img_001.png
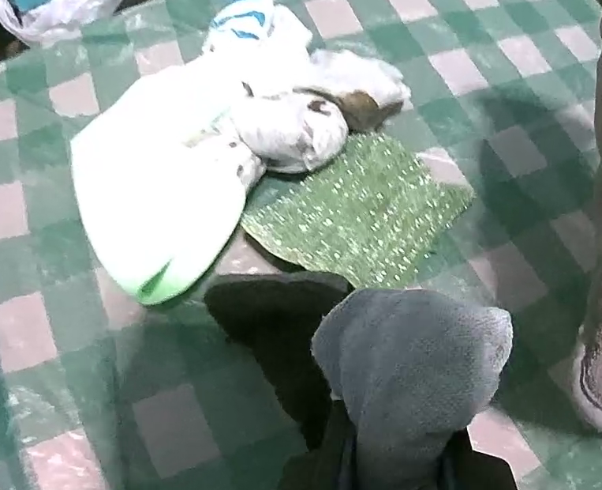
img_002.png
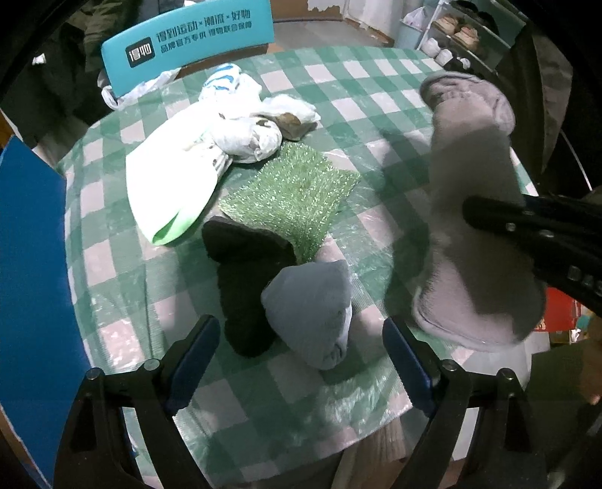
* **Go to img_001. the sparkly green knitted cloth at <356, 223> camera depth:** 22.3 cm
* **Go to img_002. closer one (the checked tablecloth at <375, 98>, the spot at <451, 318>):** The spot at <451, 318>
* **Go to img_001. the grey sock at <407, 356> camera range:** 9.8 cm
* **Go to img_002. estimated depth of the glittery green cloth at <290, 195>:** 17.2 cm
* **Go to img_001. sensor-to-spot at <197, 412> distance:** 19.7 cm
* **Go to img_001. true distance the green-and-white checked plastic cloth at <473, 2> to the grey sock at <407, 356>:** 32.1 cm
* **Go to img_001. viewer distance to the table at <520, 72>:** 29.6 cm
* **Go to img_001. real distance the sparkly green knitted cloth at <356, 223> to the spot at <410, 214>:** 3.6 cm
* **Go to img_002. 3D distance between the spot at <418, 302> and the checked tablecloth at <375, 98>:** 25.1 cm
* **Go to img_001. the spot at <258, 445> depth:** 19.1 cm
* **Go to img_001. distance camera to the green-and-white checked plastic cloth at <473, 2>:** 31.8 cm
